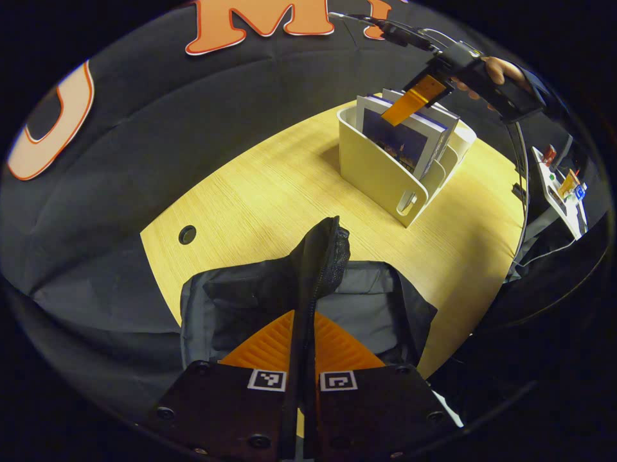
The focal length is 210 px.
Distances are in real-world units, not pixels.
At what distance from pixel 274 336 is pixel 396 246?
34.8 centimetres

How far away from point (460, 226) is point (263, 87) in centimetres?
58.7

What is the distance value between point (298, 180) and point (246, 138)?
0.199 metres

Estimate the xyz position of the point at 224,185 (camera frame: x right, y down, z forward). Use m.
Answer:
(-0.204, -0.127, 0.462)

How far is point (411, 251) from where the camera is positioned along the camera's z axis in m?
0.378

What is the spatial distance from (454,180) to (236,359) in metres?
0.598

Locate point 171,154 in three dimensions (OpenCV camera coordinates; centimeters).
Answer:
(-30.5, -19.8, 35.5)

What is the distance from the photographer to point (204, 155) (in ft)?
1.389

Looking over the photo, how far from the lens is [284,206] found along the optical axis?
1.413 ft

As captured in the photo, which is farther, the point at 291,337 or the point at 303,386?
the point at 291,337

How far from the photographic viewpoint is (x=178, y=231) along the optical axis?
41.5cm

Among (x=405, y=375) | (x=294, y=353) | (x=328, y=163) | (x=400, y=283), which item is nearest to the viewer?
(x=405, y=375)

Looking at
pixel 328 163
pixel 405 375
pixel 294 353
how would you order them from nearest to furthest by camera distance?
pixel 405 375 < pixel 294 353 < pixel 328 163

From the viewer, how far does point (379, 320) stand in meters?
0.310

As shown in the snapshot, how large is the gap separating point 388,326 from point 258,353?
30.0 centimetres

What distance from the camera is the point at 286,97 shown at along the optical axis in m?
0.426

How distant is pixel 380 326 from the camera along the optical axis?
30.5 centimetres

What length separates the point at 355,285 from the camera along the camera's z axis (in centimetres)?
32.8

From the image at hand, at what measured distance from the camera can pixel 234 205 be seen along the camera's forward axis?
1.433 ft

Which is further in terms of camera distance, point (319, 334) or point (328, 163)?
point (328, 163)

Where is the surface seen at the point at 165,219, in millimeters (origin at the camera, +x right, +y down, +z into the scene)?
(-363, -36, 432)

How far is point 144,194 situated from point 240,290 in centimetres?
36.3

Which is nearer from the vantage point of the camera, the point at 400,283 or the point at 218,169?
the point at 400,283
